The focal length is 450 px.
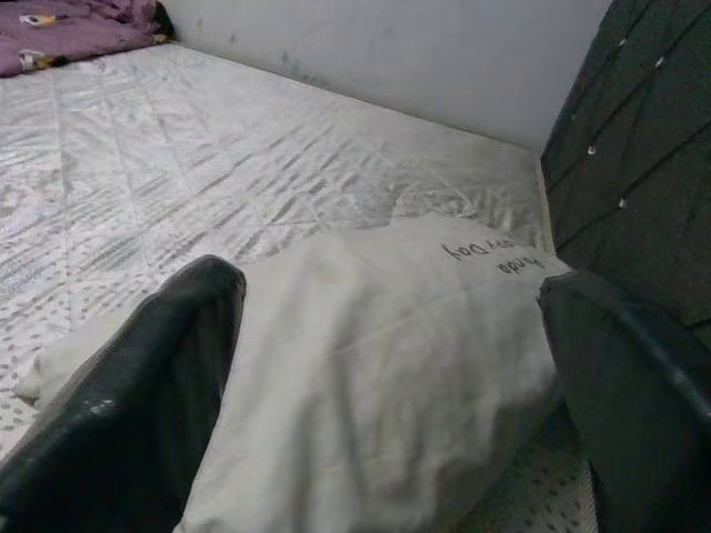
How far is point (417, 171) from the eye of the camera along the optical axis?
1052mm

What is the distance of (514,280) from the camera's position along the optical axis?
1.583ft

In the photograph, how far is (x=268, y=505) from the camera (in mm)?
258

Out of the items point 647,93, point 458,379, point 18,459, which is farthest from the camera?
point 647,93

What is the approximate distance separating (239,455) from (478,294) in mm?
264

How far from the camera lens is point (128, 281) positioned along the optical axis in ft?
1.947

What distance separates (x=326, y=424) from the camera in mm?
303

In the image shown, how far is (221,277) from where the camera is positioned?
0.087 m

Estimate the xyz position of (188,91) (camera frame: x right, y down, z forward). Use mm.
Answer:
(-427, -441, 1169)

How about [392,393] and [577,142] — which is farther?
[577,142]

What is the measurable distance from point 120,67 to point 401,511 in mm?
1323

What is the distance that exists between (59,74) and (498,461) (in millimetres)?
1262

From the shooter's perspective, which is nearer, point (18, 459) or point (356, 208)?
point (18, 459)

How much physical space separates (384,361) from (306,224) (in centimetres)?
46.4

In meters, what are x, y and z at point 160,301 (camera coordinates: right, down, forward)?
(-0.032, 0.006, 0.074)

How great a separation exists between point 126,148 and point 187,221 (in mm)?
275

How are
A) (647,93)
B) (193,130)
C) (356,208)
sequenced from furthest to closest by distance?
(193,130), (356,208), (647,93)

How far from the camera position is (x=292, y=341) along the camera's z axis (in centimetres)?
34.9

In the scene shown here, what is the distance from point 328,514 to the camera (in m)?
0.269

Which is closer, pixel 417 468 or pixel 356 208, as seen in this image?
pixel 417 468

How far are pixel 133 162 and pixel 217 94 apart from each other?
43.7 cm

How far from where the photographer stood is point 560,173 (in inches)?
40.15

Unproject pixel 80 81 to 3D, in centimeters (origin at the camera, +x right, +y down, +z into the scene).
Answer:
(-65.5, -43.5, 109.1)
